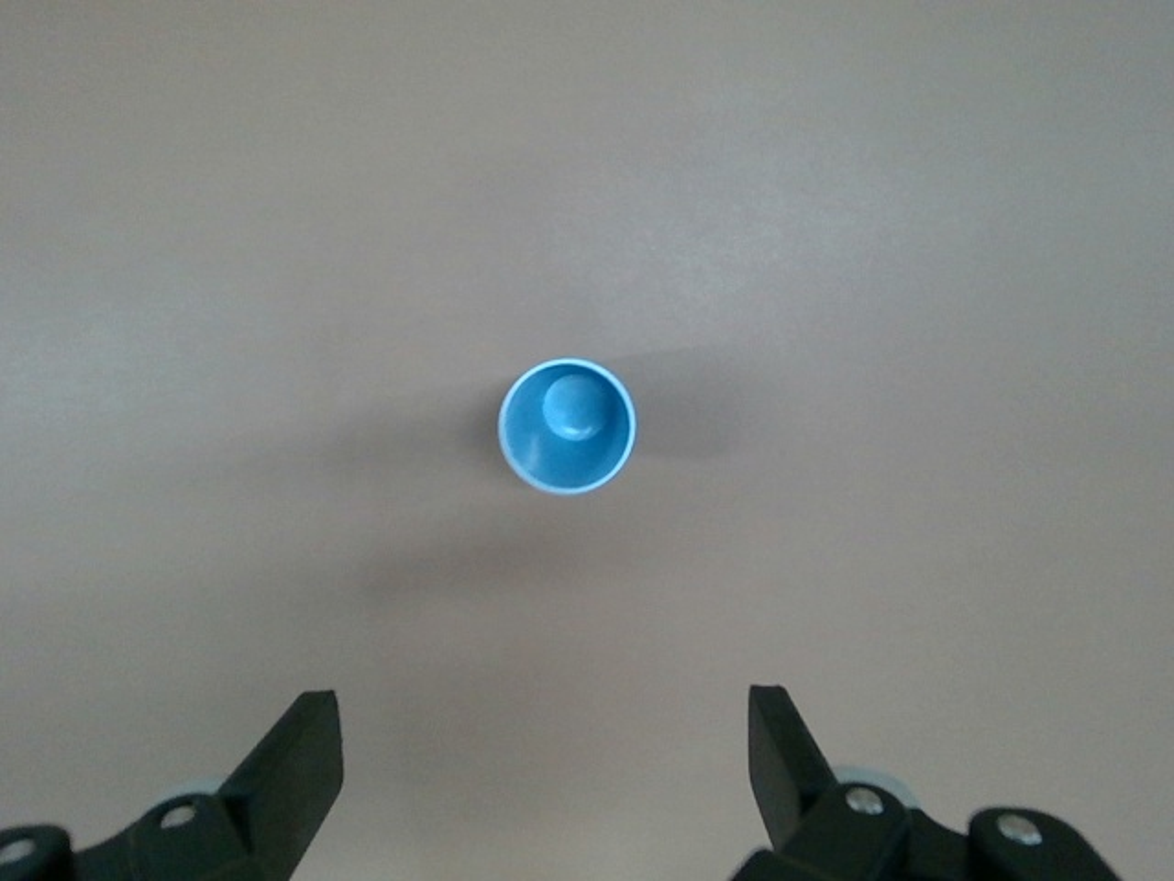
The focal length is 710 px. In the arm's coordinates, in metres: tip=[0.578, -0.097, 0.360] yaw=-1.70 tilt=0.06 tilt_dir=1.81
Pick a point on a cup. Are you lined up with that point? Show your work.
Cup: at (567, 426)
Where the gripper would land: (595, 477)
Error right in the picture ≈ -0.022 m
Error up in the picture ≈ 0.023 m
Picture right, in the arm's axes = (cos(yaw), sin(yaw)) = (cos(-1.70), sin(-1.70)) = (-0.129, -0.992)
Picture up, in the arm's axes = (-sin(yaw), cos(yaw)) = (0.992, -0.129)
Move = error right × picture right + error up × picture up = -0.022 × (-0.129, -0.992) + 0.023 × (0.992, -0.129) = (0.026, 0.019) m
Target = tip + move = (0.578, -0.097) + (0.026, 0.019) = (0.604, -0.078) m
Length of the move = √(0.026² + 0.019²) = 0.032 m
Lined up (within 0.02 m)? 0.032 ≥ 0.02, so no
